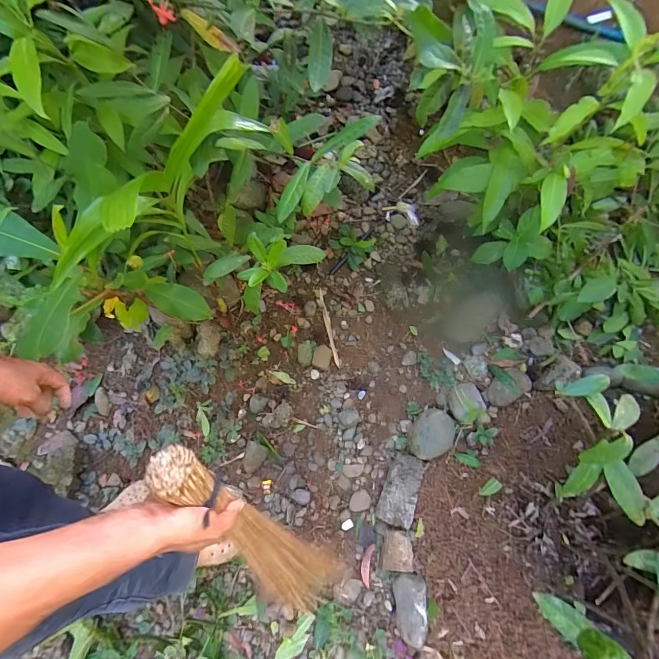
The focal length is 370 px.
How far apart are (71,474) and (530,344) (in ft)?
4.12

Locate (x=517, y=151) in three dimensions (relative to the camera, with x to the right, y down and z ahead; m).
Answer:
(0.353, -0.334, 0.687)

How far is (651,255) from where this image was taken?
0.95 m

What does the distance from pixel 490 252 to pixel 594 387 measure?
459mm

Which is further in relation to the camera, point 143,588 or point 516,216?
point 516,216

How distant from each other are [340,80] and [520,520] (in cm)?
136.0

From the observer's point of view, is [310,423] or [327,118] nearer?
[310,423]

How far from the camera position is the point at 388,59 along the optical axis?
4.318 ft

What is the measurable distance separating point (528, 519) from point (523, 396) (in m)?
0.27

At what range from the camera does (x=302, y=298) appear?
1057mm

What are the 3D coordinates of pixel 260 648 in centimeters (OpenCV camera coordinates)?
(-15.3, 71.0, 81.5)

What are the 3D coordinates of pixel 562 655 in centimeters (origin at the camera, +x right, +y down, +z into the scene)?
(47.1, 66.0, 74.2)

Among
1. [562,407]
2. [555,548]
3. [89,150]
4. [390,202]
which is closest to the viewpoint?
[89,150]

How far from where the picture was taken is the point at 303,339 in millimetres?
1039

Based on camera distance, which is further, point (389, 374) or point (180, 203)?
point (389, 374)

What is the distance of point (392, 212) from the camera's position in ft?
3.60

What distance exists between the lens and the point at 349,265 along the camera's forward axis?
1.08 metres

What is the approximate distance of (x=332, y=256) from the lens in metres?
1.08

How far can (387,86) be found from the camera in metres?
1.19

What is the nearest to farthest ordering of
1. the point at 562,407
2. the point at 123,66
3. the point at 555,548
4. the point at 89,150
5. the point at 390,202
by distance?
the point at 123,66 → the point at 89,150 → the point at 555,548 → the point at 562,407 → the point at 390,202

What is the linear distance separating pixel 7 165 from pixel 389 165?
3.093 feet

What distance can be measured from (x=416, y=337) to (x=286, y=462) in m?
0.48

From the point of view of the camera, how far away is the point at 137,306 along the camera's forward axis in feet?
2.48
